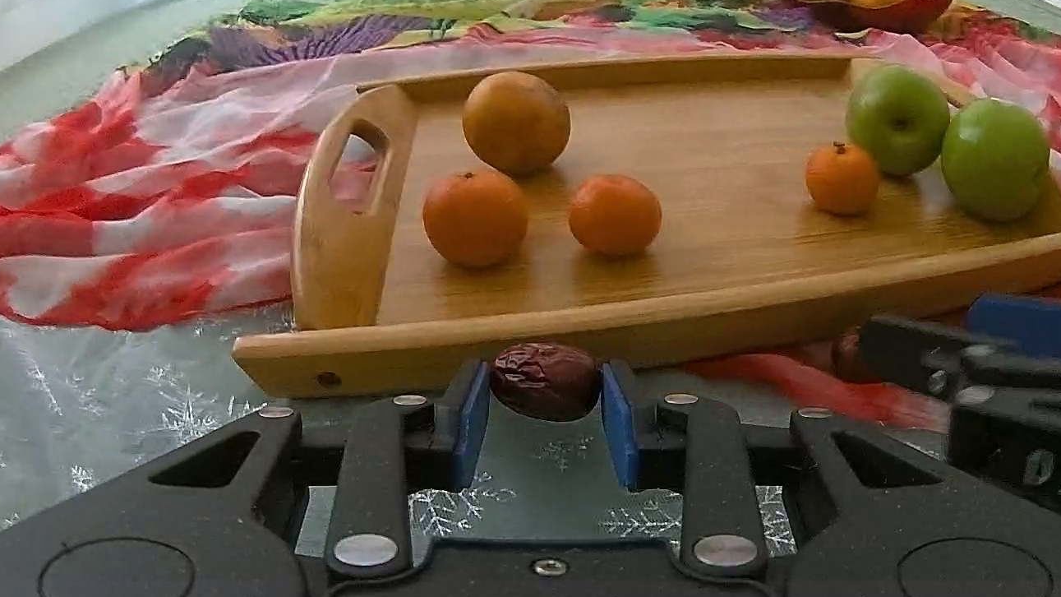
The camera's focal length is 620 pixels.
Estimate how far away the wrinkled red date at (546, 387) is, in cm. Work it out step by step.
Actual span ≈ 1.9 cm
Endpoints: (546, 343), (546, 421)
Apparent span = 421 − 343 = 78 px
Depth = focal length × actual span / apparent span = 620 × 1.9 / 78 = 15.1 cm
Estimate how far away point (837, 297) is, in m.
0.186
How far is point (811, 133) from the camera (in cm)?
32.6
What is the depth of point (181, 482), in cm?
7.2
